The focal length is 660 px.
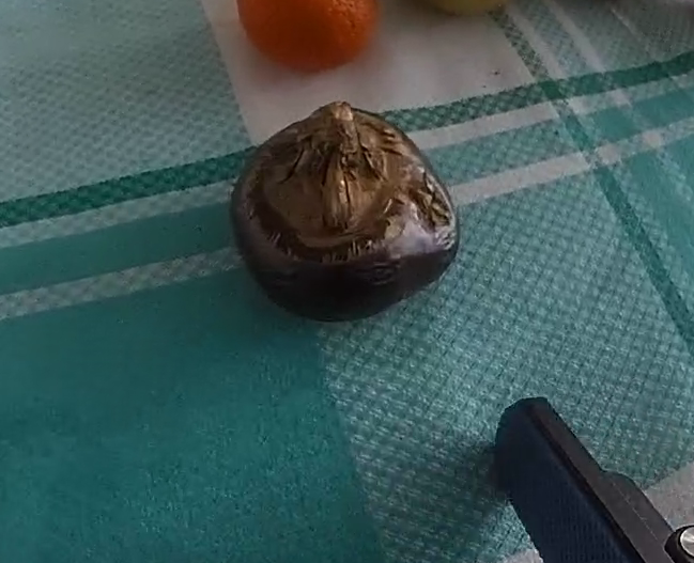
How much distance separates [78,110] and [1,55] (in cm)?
3.3

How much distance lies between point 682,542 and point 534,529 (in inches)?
1.21

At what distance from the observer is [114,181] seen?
0.136 metres

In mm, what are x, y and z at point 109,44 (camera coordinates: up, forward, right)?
(61, 154, -60)

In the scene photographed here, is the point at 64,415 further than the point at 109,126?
No

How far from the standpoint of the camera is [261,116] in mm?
148

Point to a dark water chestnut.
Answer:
(344, 217)

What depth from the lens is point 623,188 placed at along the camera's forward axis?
0.151m

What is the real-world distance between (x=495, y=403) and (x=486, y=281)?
0.026 metres

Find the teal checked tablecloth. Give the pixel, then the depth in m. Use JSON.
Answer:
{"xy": [73, 104], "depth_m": 0.144}

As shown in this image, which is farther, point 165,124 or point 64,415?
point 165,124

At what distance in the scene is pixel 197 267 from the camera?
0.129 metres

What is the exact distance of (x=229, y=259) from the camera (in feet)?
0.430

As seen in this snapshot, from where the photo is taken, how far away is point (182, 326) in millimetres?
123

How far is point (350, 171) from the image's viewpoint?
11.3 cm

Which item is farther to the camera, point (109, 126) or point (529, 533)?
point (109, 126)

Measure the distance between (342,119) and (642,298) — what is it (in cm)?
7.8

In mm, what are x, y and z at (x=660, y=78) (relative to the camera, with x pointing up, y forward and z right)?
(56, 173, 95)

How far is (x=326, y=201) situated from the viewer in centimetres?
11.1
